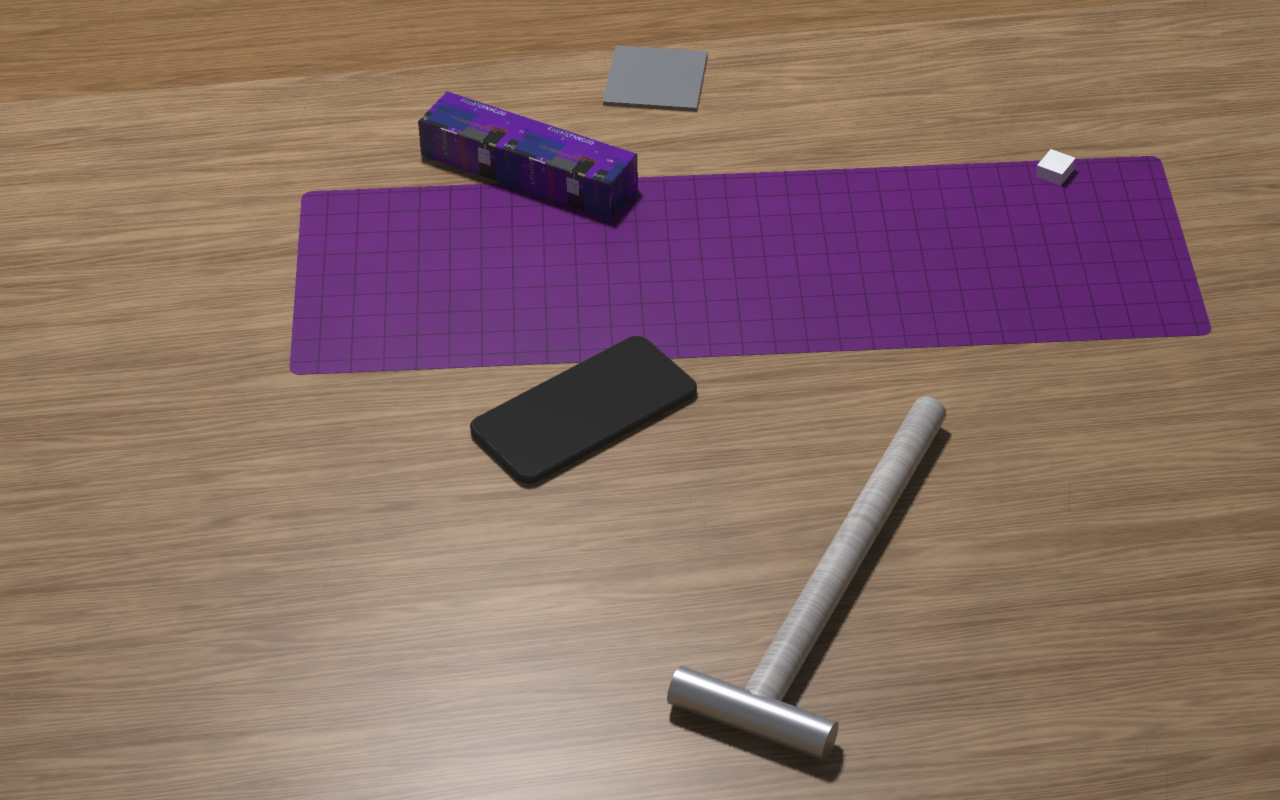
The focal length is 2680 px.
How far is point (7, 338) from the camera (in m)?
2.028
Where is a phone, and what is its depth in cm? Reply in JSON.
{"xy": [582, 409], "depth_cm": 195.0}
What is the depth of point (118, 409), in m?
1.970
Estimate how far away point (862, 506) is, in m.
1.852
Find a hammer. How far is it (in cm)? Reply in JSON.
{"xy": [813, 609], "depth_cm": 178.5}
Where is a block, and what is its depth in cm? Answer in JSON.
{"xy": [1055, 167], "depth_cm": 213.6}
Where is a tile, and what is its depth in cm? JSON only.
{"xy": [655, 78], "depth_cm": 224.2}
